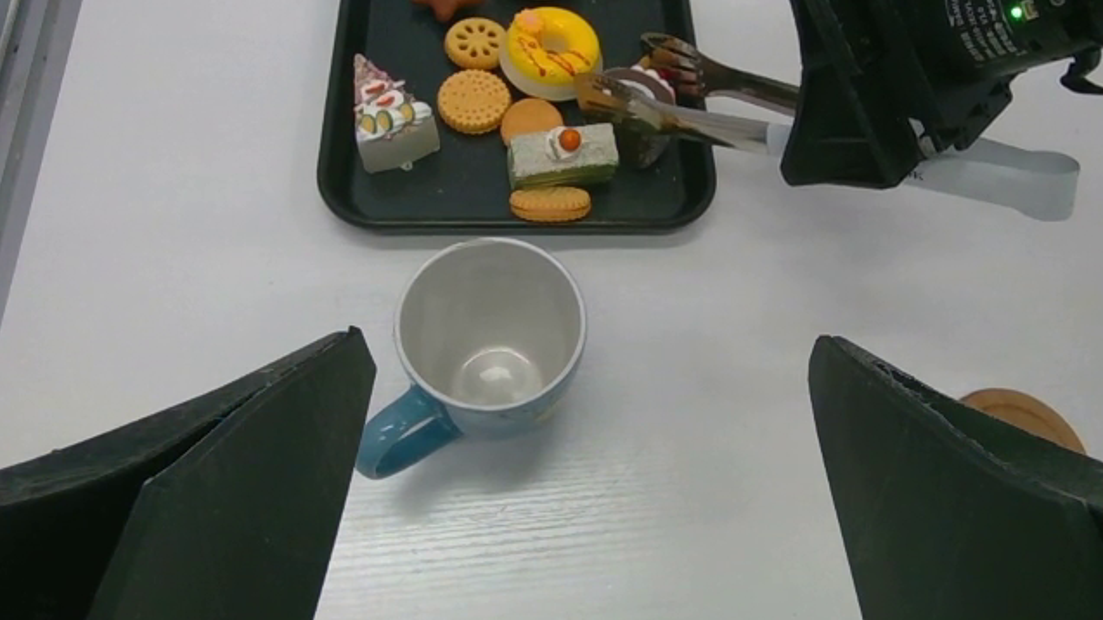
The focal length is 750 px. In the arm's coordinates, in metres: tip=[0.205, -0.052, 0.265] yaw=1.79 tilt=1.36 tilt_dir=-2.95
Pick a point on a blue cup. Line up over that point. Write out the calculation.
Blue cup: at (490, 312)
Where the gripper would land: (552, 532)
Gap right in the image ≈ -0.037 m
Gap up in the image ≈ 0.099 m
Image right, in the arm's axes = (cos(yaw), sin(yaw)) = (cos(1.79), sin(1.79)) = (-0.217, 0.976)
Image up, in the arm's axes = (-sin(yaw), cos(yaw)) = (-0.976, -0.217)
Move = gap right × image right + gap up × image up = -0.037 × (-0.217, 0.976) + 0.099 × (-0.976, -0.217) = (-0.089, -0.058) m
Target = tip + move = (0.205, -0.052) + (-0.089, -0.058) = (0.116, -0.110) m
Length of the move = √((-0.089)² + (-0.058)²) = 0.106 m
Lined up before the move (within 0.02 m)? 0.106 ≥ 0.02, so no
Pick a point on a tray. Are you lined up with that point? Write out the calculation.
Tray: at (445, 196)
Where the gripper would land: (552, 532)
Gap right in the image ≈ -0.074 m
Gap up in the image ≈ 0.196 m
Image right, in the arm's axes = (cos(yaw), sin(yaw)) = (cos(1.79), sin(1.79)) = (-0.217, 0.976)
Image up, in the arm's axes = (-sin(yaw), cos(yaw)) = (-0.976, -0.217)
Move = gap right × image right + gap up × image up = -0.074 × (-0.217, 0.976) + 0.196 × (-0.976, -0.217) = (-0.175, -0.115) m
Target = tip + move = (0.205, -0.052) + (-0.175, -0.115) = (0.030, -0.167) m
Length of the move = √((-0.175)² + (-0.115)²) = 0.209 m
Lined up (within 0.02 m)? 0.209 ≥ 0.02, so no
